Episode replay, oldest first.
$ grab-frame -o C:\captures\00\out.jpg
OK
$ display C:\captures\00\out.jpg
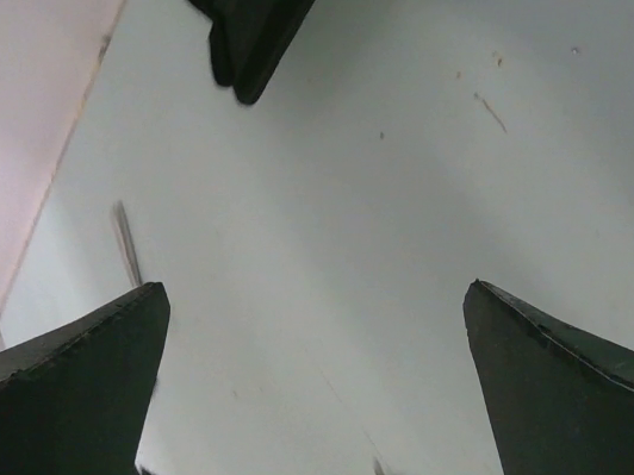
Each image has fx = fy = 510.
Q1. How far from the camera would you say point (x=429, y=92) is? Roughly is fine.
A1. 274 mm

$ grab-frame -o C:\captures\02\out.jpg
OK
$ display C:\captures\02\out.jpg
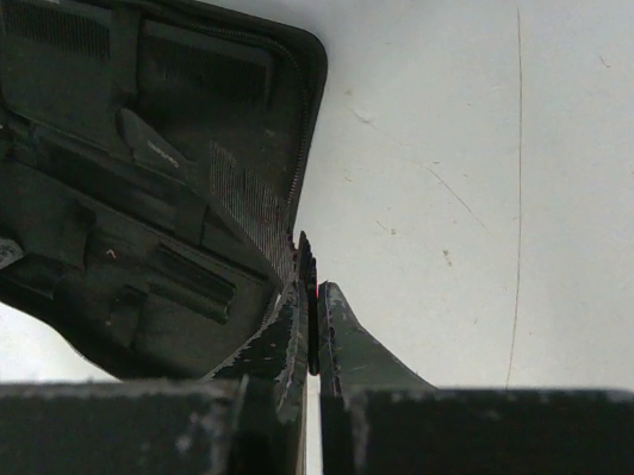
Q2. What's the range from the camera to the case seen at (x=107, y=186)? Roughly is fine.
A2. 285 mm

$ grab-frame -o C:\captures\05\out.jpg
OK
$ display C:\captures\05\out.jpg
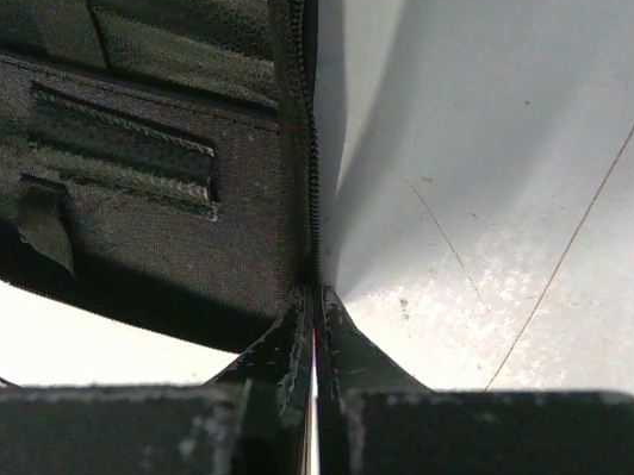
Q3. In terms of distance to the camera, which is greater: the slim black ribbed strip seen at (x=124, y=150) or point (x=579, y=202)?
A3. the slim black ribbed strip seen at (x=124, y=150)

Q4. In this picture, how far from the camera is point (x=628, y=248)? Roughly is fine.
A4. 106 mm

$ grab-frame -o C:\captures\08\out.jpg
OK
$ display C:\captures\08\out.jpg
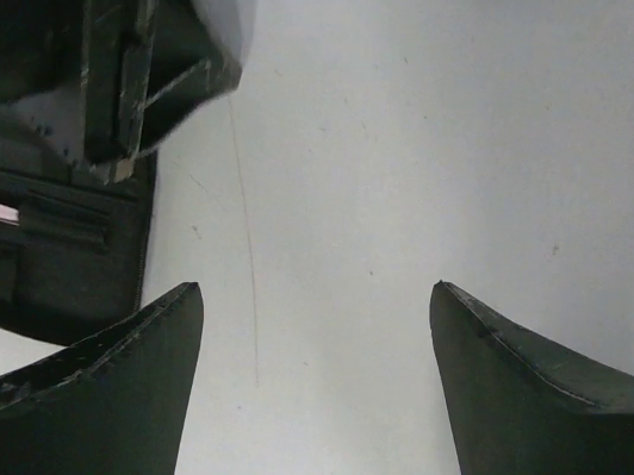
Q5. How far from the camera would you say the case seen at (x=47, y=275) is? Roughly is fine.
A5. 296 mm

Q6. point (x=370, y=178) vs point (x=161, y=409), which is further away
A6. point (x=370, y=178)

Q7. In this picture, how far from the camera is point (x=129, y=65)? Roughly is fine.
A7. 157 mm

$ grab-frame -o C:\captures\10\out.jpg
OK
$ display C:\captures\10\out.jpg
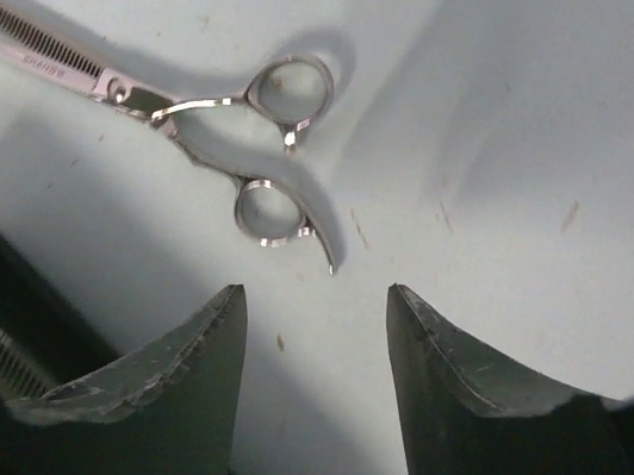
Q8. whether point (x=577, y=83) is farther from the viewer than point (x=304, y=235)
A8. nope

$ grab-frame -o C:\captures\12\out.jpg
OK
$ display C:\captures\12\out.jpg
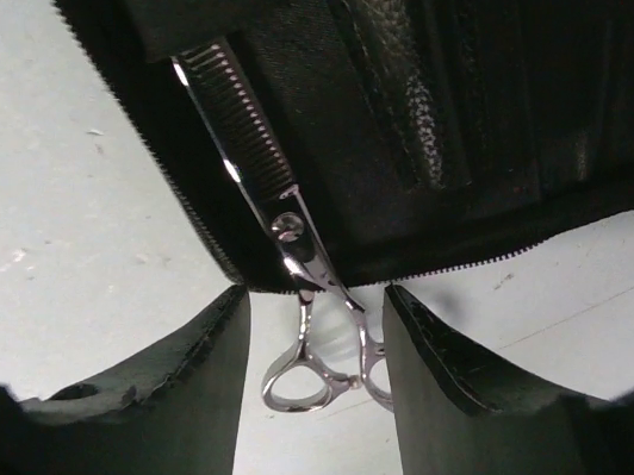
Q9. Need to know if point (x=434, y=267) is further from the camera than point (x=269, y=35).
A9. yep

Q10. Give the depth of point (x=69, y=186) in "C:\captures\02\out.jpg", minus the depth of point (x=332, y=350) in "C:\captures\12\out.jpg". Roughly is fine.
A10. 112 mm

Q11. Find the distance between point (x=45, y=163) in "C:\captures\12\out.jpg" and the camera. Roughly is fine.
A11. 136 mm

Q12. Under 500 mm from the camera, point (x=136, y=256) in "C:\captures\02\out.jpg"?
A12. yep

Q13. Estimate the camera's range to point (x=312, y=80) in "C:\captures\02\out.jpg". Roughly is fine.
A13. 218 mm

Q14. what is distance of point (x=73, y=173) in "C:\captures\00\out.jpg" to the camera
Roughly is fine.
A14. 584 mm

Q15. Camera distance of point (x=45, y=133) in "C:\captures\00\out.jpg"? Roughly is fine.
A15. 586 mm

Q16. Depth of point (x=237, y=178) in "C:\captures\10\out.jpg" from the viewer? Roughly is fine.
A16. 180 mm

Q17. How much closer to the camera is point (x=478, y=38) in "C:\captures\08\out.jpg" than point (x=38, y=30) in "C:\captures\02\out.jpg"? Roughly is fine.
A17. 38 mm

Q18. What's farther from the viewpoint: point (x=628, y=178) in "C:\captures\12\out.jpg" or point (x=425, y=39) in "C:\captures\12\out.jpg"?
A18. point (x=628, y=178) in "C:\captures\12\out.jpg"

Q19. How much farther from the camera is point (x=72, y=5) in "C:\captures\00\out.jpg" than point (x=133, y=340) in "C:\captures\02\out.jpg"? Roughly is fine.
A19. 174 mm

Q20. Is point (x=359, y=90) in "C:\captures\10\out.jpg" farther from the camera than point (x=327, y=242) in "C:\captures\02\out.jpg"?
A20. nope

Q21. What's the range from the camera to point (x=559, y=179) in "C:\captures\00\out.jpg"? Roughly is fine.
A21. 235 mm

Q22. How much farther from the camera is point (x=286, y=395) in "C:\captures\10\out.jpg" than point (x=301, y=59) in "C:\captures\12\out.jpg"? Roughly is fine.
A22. 80 mm

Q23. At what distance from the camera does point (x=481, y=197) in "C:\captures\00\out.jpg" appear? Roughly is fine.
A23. 262 mm

